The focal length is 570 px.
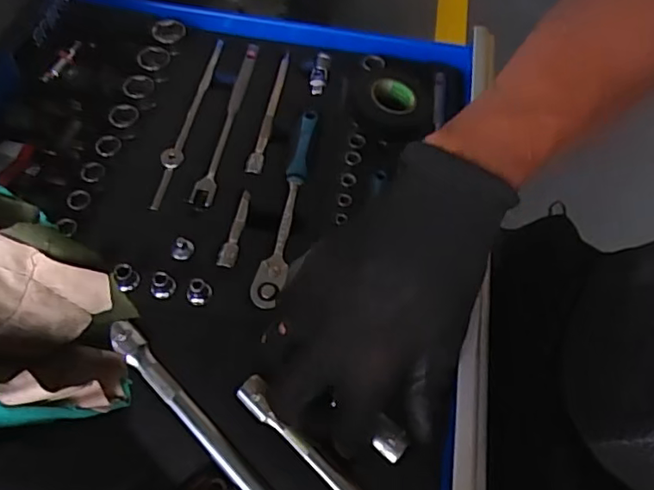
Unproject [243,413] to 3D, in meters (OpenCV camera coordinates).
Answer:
(-0.051, 0.103, 0.345)

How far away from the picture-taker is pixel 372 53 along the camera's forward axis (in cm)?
51.7

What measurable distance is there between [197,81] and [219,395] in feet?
0.928

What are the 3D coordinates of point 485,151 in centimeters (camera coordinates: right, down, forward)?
(8.3, -4.9, 30.2)

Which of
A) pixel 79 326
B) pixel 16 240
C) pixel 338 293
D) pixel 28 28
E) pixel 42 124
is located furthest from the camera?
pixel 42 124

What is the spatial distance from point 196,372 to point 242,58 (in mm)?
292

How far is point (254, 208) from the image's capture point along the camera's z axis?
429mm

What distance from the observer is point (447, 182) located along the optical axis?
0.299m

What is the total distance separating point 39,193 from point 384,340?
11.55 inches

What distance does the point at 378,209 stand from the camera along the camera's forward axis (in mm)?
314

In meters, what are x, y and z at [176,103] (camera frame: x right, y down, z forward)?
(-0.127, -0.118, 0.479)

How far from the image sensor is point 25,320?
0.242 m

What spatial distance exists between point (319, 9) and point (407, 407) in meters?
1.720

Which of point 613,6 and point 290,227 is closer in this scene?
point 613,6

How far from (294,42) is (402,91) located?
0.116m

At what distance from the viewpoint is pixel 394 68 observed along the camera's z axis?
0.487 m

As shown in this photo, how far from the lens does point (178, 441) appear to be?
1.084ft

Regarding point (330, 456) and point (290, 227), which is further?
point (290, 227)

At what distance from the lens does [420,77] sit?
19.82 inches

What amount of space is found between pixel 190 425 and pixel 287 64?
31.8cm

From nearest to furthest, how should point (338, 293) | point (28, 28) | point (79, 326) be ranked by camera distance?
1. point (79, 326)
2. point (338, 293)
3. point (28, 28)

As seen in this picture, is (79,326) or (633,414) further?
(633,414)

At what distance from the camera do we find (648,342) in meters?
0.353
